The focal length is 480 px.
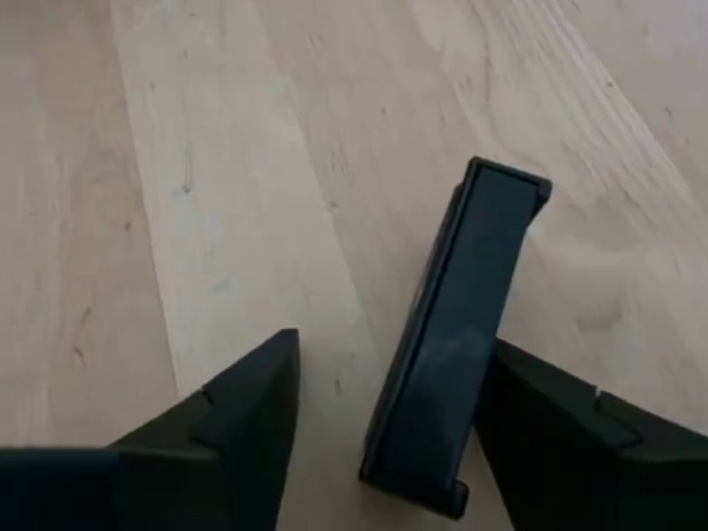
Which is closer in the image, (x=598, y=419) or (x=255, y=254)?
(x=598, y=419)

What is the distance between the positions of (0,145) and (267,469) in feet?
0.292

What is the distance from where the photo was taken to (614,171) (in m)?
0.107

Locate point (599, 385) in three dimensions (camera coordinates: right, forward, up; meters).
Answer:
(0.047, 0.092, -0.023)

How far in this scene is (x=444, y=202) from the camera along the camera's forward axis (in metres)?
0.102

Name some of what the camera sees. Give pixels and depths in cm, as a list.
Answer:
- flat black block (459, 347): 8.0 cm

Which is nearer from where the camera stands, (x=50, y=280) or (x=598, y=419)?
(x=598, y=419)

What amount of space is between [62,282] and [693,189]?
0.133 meters

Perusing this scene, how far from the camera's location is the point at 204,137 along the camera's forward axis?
4.05 inches

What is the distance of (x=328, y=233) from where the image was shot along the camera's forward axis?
0.322 feet

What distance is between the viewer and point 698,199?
106 mm

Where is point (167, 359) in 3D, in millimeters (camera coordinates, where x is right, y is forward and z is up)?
(-33, 83, -17)

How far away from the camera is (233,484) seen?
2.34 inches

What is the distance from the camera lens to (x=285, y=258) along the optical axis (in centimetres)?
9.6

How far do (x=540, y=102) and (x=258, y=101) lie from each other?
65 mm

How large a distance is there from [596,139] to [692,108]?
26 mm

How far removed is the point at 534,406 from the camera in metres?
0.075

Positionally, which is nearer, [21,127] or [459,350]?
[459,350]
